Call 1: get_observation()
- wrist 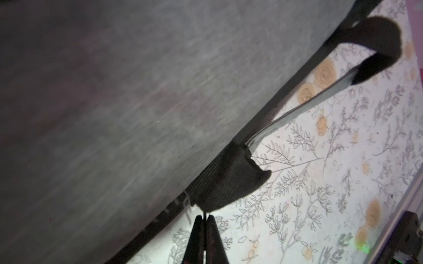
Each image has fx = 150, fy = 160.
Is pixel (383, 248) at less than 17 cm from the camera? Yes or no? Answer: No.
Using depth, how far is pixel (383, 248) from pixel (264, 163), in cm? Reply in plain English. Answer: They're about 25.7 cm apart.
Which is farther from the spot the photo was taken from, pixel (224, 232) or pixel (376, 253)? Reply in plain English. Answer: Pixel (376, 253) is further.
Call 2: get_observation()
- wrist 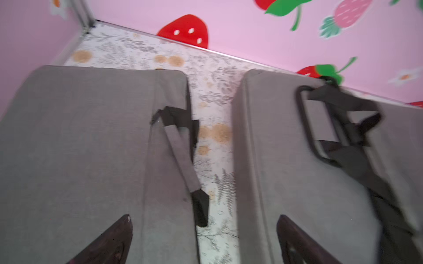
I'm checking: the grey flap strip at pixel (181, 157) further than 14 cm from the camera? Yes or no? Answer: Yes.
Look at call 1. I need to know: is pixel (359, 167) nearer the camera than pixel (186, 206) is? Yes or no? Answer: No.
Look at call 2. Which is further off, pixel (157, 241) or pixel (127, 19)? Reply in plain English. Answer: Pixel (127, 19) lies farther out.
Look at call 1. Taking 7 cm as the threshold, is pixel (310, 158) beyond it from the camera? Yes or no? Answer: Yes.
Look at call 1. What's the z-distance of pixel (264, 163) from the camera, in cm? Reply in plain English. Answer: Estimated at 13.5 cm.
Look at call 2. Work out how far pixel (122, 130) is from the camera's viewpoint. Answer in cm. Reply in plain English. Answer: 24.3 cm or so.
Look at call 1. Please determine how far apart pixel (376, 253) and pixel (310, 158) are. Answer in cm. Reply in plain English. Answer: roughly 19.6 cm
